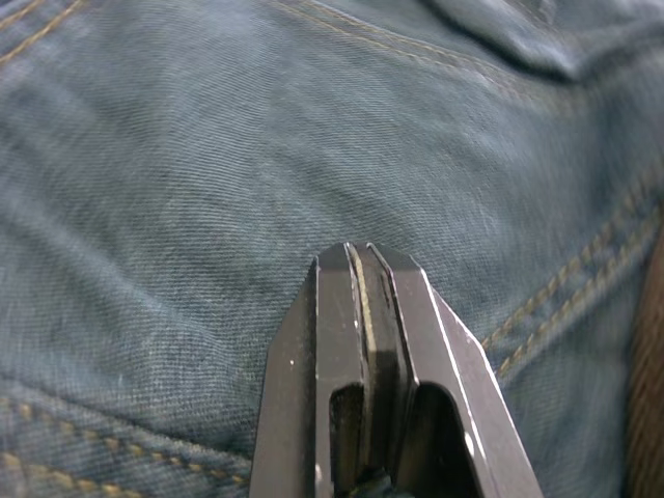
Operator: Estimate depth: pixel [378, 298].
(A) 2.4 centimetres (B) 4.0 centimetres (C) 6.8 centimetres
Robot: (C)
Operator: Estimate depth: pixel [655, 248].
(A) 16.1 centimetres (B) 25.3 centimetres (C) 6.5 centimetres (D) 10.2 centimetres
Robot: (D)
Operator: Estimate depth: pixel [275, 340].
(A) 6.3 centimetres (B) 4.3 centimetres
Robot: (A)
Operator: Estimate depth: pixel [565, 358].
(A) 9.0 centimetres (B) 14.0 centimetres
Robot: (A)
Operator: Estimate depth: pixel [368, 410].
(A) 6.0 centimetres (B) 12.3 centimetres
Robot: (A)
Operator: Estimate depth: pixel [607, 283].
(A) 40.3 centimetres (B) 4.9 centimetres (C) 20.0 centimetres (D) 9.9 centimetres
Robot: (D)
